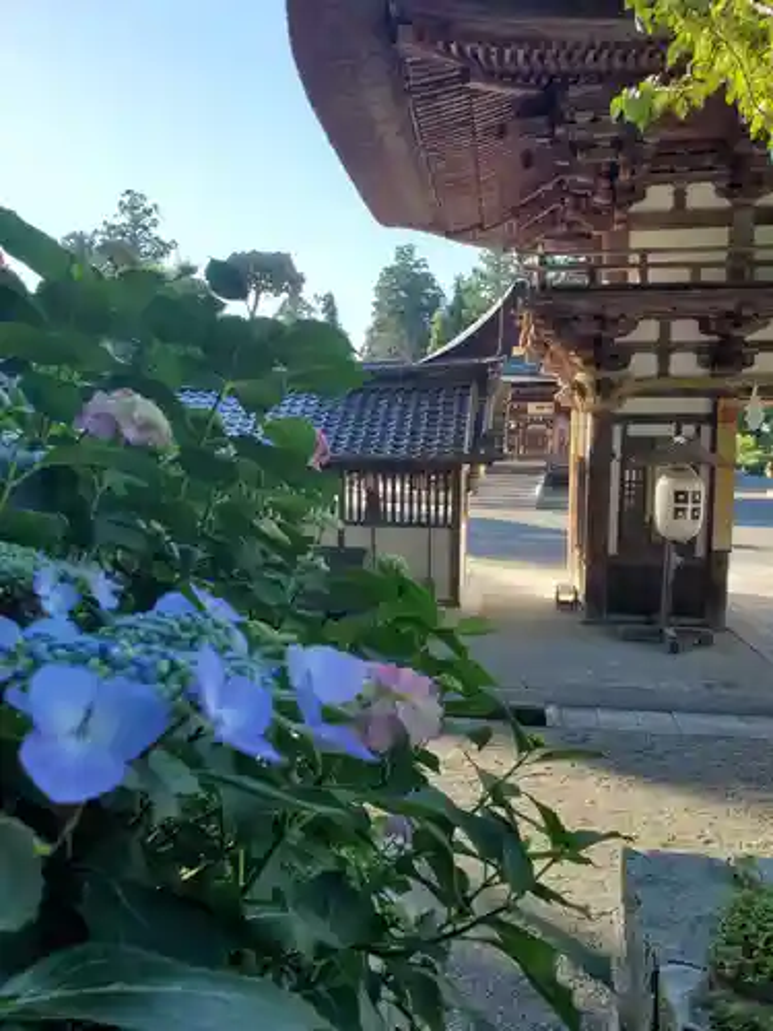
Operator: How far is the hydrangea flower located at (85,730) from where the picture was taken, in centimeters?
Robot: 44.3 centimeters
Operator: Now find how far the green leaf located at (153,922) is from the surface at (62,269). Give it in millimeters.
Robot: 217 millimeters
